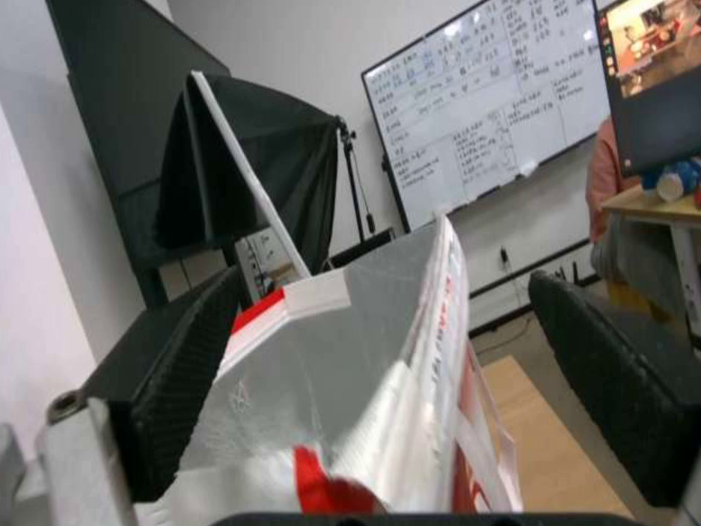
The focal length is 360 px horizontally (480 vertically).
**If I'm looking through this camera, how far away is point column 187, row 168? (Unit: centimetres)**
108 cm

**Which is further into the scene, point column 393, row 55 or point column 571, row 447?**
point column 393, row 55

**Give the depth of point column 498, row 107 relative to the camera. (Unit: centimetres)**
238 cm

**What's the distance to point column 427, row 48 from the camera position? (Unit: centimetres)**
236 cm

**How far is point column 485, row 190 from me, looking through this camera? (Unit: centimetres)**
245 cm

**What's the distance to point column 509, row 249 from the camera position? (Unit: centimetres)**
279 cm

